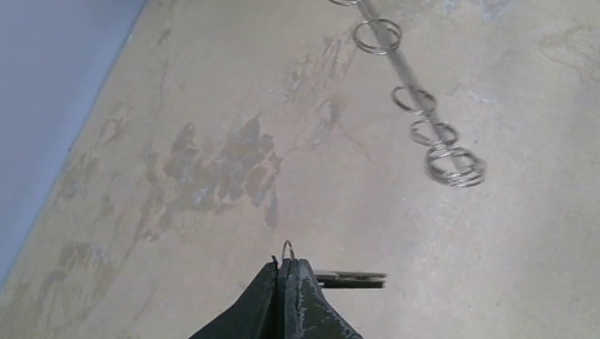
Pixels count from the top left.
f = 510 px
The distance from the camera to the spot at pixel <460, 198> is 0.348m.
As the crow flies, the spot at pixel <274, 14> to the spot at pixel <119, 201> is 0.255m.
Looking through the camera, the spot at pixel <119, 201> is about 0.541m away.
From the camera, the spot at pixel <55, 72> is more distant than the spot at pixel <565, 200> by 0.322m.
Along the camera's viewing axis, the spot at pixel <178, 239> is 0.473m out.
The estimated depth of the spot at pixel <274, 14> from the camera is 0.526m.
